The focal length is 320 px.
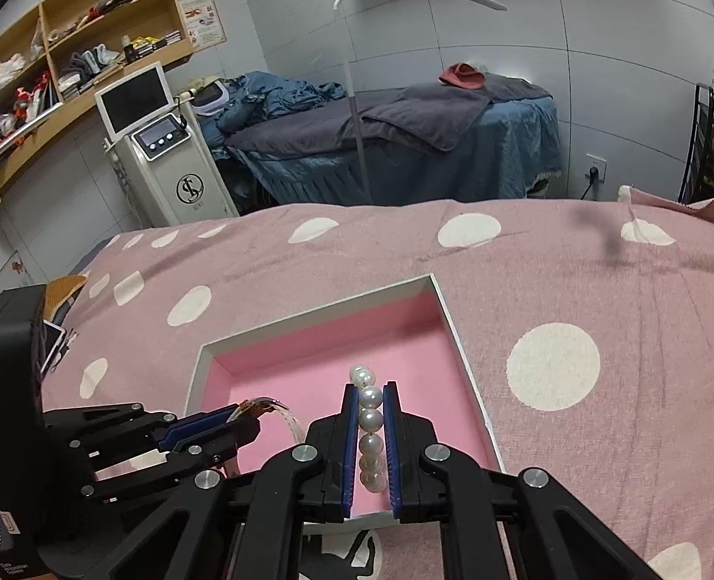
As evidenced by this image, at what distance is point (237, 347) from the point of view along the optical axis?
24.9 centimetres

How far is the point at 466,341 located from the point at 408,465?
6.57 inches

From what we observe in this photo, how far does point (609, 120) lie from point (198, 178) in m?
1.690

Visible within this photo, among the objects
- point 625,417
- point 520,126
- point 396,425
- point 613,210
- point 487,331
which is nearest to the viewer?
point 396,425

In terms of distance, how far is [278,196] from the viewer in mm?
1462

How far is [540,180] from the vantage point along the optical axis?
2.702 ft

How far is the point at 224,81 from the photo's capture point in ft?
6.155

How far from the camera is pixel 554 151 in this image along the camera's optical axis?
2.555ft

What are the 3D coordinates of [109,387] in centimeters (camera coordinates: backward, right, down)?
(-30.0, -31.8, 11.6)

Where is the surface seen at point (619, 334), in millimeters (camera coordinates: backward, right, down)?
(-170, 189, 29)

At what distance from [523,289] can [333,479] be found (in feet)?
0.741

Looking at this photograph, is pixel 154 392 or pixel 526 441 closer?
pixel 526 441

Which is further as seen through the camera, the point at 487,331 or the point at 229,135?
the point at 229,135

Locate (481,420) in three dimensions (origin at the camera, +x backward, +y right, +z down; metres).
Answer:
(-0.147, 0.065, 0.068)

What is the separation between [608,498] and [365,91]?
194.9 cm

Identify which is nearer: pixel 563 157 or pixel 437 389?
pixel 437 389

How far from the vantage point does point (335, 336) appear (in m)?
0.250

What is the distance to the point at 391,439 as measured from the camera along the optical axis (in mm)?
84

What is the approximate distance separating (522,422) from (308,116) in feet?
4.747

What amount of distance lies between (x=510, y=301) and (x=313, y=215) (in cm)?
31.3

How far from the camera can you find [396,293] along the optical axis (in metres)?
0.227

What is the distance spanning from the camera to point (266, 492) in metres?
0.060

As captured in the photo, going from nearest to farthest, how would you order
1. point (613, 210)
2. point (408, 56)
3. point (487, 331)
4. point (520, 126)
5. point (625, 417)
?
point (625, 417), point (487, 331), point (613, 210), point (520, 126), point (408, 56)
